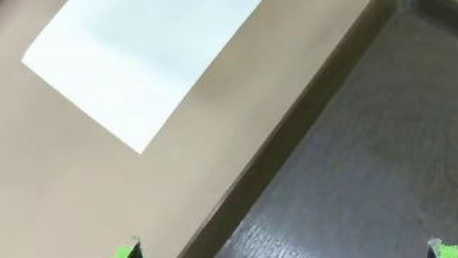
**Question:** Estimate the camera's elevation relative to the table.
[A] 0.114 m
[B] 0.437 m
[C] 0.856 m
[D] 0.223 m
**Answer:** B

